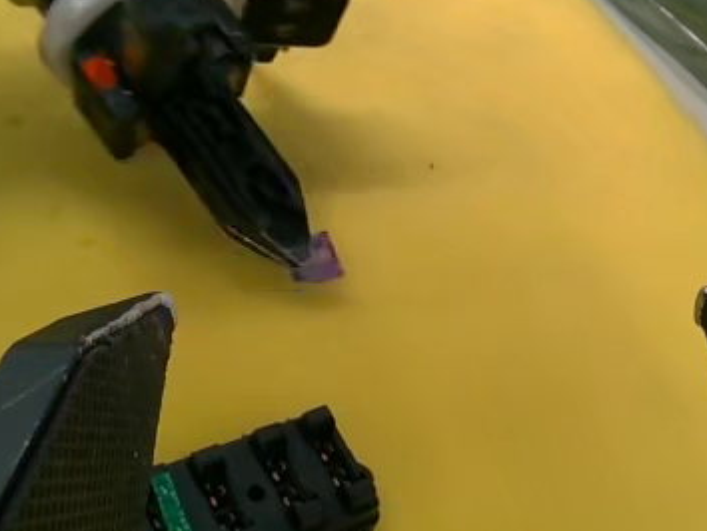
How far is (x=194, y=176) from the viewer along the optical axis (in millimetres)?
266

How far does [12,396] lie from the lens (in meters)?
0.070

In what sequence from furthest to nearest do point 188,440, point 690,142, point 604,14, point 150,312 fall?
1. point 604,14
2. point 690,142
3. point 188,440
4. point 150,312

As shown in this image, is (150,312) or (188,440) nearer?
(150,312)

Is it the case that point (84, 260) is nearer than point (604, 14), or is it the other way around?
point (84, 260)

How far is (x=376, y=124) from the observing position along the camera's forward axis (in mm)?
351

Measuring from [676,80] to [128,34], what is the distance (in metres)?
0.392

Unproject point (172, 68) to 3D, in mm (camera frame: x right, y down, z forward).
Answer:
(-59, -65, 256)

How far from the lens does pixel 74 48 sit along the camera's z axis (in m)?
0.263

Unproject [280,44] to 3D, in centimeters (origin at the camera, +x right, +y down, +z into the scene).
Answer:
(-2.9, -8.8, 31.0)

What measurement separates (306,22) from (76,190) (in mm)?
107

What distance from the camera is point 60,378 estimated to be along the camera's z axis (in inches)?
2.81

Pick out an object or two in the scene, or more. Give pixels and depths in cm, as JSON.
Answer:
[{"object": "green fuse", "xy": [174, 524], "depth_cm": 18.6}]

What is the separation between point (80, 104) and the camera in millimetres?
272

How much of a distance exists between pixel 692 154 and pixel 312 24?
232 millimetres

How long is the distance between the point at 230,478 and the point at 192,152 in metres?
0.114

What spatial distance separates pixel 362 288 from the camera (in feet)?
0.930

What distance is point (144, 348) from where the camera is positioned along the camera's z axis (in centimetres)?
9.3
